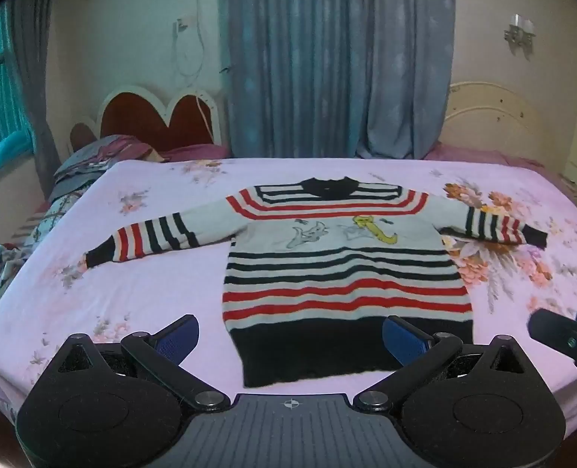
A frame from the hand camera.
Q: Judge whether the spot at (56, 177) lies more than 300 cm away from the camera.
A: nope
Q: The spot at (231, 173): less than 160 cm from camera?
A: yep
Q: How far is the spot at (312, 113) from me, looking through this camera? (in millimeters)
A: I'd say 1749 mm.
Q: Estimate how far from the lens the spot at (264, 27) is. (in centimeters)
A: Estimated at 142.9 cm.
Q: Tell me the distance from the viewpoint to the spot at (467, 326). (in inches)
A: I'd say 13.9 in.
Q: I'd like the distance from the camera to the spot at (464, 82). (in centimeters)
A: Looks like 150.8 cm.
